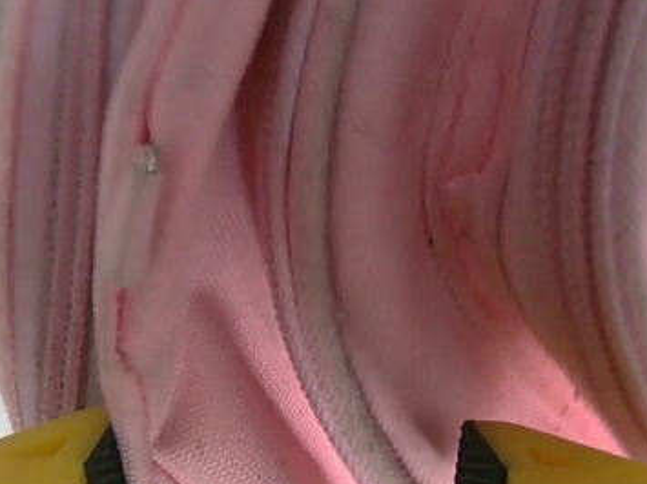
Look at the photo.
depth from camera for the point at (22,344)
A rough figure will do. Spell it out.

fourteen centimetres

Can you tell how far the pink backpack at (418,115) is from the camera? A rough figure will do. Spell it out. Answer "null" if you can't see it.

fourteen centimetres

